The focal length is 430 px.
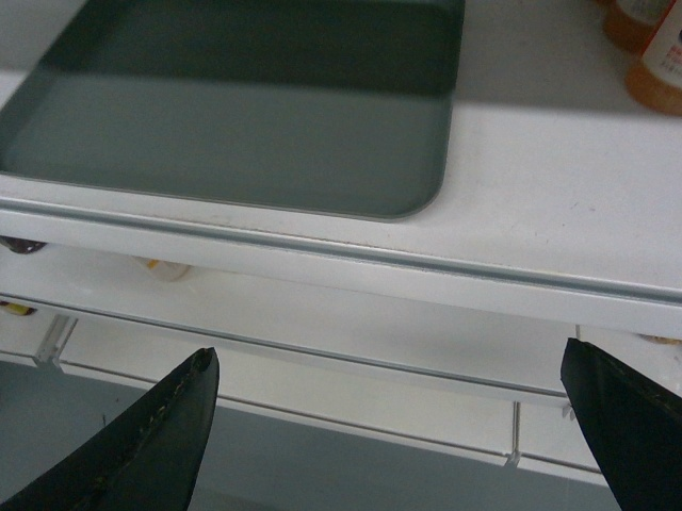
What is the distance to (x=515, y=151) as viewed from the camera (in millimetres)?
283

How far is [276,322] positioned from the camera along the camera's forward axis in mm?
536

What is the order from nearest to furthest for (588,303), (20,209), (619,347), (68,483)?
1. (68,483)
2. (588,303)
3. (20,209)
4. (619,347)

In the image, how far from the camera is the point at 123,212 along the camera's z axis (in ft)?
0.945

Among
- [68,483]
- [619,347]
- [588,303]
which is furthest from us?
[619,347]

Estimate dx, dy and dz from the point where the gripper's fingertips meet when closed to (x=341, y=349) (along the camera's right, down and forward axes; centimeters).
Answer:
(-2.0, 8.0, 41.2)

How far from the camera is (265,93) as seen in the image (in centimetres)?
32.5

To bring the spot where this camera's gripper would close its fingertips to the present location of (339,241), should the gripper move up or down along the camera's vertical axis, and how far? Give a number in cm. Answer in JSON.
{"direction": "up", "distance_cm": 3.7}

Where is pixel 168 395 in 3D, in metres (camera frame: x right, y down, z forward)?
(-0.034, 0.025, 0.080)

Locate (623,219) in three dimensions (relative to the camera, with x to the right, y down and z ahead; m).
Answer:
(0.161, -0.026, 0.252)

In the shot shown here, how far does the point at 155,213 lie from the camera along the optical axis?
285 millimetres

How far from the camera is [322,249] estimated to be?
0.876 ft

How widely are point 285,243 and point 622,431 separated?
217 millimetres

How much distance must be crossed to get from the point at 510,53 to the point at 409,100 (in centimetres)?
9.5

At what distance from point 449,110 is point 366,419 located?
2.040 ft

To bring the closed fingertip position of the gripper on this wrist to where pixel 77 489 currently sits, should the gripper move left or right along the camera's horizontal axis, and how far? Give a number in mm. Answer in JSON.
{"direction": "left", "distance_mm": 48}

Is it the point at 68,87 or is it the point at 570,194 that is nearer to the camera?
the point at 570,194

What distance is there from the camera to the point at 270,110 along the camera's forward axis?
31.5cm

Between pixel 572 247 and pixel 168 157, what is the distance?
0.886 feet

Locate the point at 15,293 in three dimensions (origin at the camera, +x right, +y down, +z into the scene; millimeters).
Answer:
(-472, 41, 601)

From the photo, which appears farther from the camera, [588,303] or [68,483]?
[588,303]

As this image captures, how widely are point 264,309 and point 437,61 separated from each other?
0.354 m

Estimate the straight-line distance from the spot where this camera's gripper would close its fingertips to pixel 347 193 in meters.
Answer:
0.182

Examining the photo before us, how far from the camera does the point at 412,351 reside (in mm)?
505

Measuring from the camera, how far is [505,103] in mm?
304

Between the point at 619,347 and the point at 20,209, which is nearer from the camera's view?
the point at 20,209

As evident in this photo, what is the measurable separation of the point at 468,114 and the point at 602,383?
0.253m
